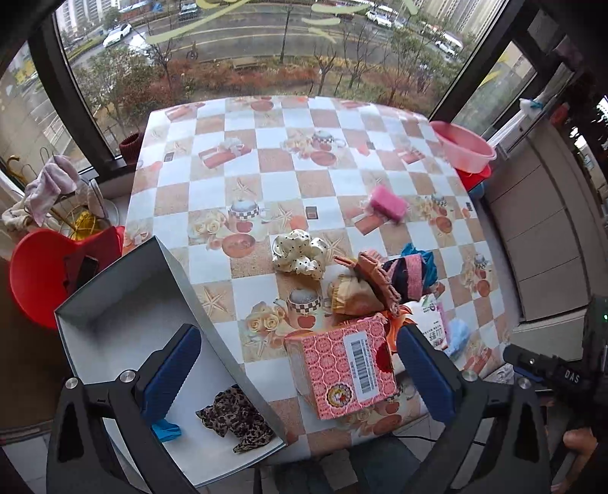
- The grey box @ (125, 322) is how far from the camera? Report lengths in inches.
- about 11 inches
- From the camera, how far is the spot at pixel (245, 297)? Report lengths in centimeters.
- about 33 centimeters
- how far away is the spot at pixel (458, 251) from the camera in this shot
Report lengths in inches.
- about 17 inches
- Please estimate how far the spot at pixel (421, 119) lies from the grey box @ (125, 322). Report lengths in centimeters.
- about 88 centimeters
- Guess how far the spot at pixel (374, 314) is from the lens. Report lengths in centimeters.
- about 30 centimeters
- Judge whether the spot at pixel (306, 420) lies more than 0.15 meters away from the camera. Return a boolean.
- true
